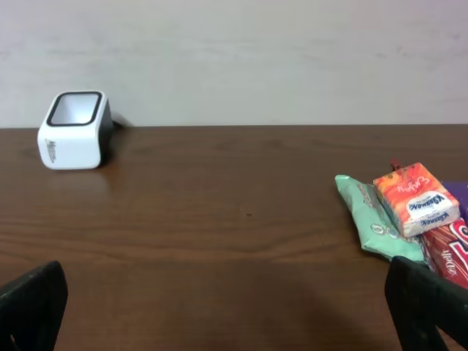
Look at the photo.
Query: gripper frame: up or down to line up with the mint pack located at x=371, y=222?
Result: Down.
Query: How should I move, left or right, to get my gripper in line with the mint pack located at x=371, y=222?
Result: Right.
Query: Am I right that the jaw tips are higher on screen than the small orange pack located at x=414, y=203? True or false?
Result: False.
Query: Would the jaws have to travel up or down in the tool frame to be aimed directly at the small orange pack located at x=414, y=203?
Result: Down.
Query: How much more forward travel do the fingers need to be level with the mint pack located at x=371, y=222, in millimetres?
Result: 205mm.
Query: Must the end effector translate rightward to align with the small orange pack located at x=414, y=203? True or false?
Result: True.
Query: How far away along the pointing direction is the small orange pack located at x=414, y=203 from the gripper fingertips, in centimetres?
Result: 20.0cm.
